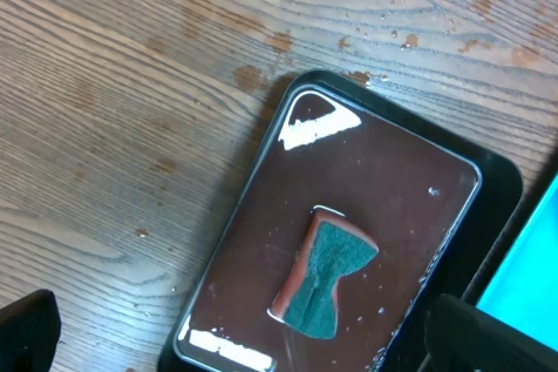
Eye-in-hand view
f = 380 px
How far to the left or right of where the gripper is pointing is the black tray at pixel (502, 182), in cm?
Right: 19.6 centimeters.
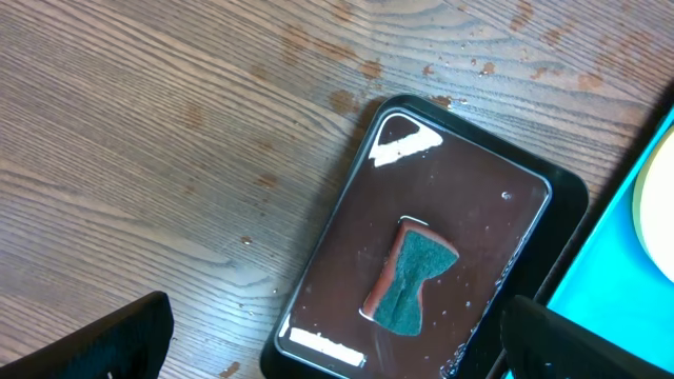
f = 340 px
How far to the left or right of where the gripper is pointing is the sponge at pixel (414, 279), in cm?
Right: 6.5 centimeters.
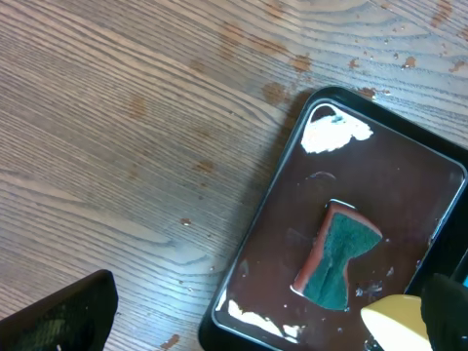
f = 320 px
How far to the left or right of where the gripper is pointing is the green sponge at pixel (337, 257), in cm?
Right: 6.3 centimeters.
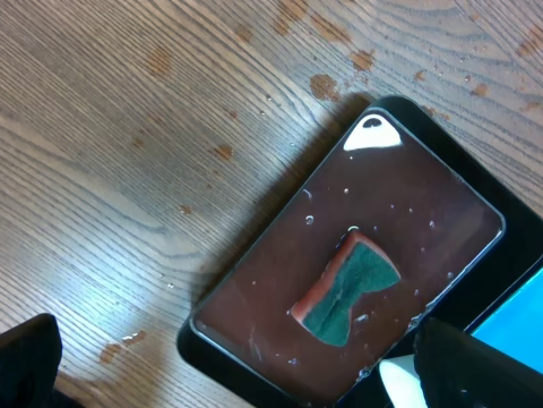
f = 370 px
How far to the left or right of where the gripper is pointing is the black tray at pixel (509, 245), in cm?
Right: 23.2 centimeters.
